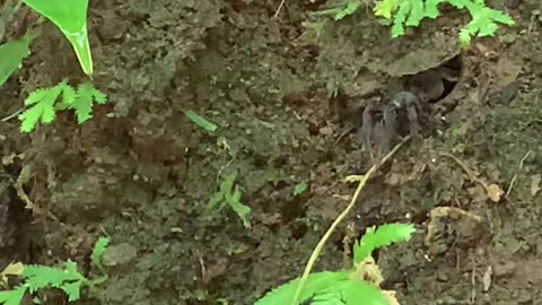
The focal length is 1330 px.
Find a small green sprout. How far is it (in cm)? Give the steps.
Position in the image: (51, 104)
Edges: (19, 115), (104, 94)
Size in the image = √((104 - 19)² + (115 - 94)²) = 88 px
Actual size ≈ 6.5 cm
Distance = focal length · actual size / size in the image = 1330 · 6.5 / 88 = 98.2 cm
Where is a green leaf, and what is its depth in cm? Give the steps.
Position in the image: (51, 276)
Edges: (23, 277), (82, 276)
Size in the image = √((82 - 23)² + (277 - 276)²) = 59 px
Actual size ≈ 4.4 cm
Distance = focal length · actual size / size in the image = 1330 · 4.4 / 59 = 99.2 cm
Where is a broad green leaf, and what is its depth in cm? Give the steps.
Position in the image: (381, 238)
Edges: (353, 251), (411, 225)
Size in the image = √((411 - 353)² + (251 - 225)²) = 64 px
Actual size ≈ 4.4 cm
Distance = focal length · actual size / size in the image = 1330 · 4.4 / 64 = 91.4 cm
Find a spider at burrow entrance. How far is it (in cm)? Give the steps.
Position in the image: (390, 123)
Edges: (364, 145), (418, 99)
Size in the image = √((418 - 364)² + (145 - 99)²) = 71 px
Actual size ≈ 5.3 cm
Distance = focal length · actual size / size in the image = 1330 · 5.3 / 71 = 99.3 cm
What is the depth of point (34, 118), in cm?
99.0
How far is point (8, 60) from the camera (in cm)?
103.0
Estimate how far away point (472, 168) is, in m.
0.973
